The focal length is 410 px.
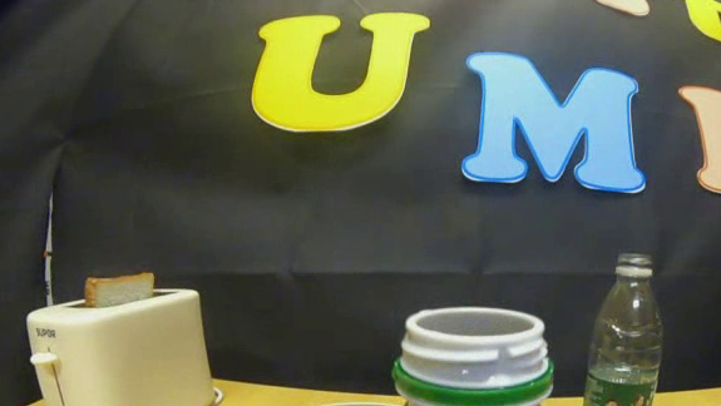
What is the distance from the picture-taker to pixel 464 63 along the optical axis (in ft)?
2.448

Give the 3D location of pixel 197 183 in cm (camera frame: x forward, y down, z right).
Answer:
(75.2, -6.2, -31.5)

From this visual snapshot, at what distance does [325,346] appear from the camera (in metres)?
0.669

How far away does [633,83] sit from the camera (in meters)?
0.694

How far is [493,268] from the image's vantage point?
656 mm

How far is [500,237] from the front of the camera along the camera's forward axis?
665 millimetres

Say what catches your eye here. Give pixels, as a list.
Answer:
- clear water bottle (621, 362)
- cream toaster (115, 374)

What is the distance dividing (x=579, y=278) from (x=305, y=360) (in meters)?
0.515

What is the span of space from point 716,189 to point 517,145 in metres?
0.442

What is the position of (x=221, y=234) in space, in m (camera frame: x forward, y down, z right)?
(0.728, 0.050, -0.257)

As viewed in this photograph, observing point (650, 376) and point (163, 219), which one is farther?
point (163, 219)

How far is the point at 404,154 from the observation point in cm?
71.8

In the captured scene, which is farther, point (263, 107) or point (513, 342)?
point (263, 107)

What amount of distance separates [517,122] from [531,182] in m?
0.134

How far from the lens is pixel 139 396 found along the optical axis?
287 mm

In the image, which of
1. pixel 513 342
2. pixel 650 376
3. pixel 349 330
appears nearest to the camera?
pixel 513 342

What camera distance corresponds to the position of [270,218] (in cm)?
72.3

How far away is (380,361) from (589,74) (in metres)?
0.750
